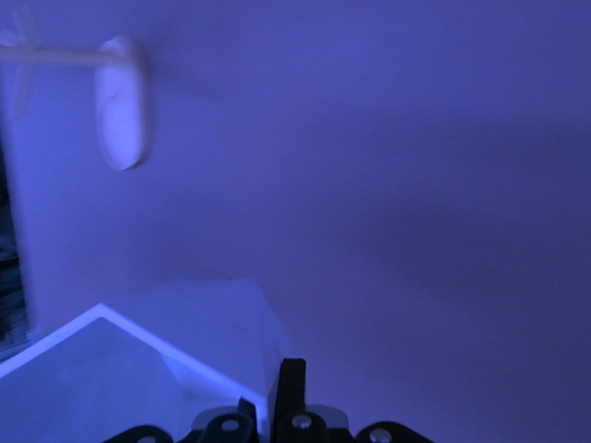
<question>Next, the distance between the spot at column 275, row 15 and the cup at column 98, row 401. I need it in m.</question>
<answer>0.481 m</answer>
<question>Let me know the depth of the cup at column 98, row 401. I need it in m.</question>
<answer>0.172 m</answer>
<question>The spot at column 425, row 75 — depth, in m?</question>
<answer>0.425 m</answer>
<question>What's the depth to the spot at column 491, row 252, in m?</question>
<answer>0.415 m</answer>
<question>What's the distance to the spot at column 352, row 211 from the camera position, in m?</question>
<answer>0.521 m</answer>
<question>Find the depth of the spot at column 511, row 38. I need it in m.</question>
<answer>0.366 m</answer>
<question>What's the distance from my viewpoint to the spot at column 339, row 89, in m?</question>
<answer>0.499 m</answer>
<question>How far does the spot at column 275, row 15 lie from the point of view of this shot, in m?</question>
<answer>0.543 m</answer>
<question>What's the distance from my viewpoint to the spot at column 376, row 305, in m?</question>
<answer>0.522 m</answer>
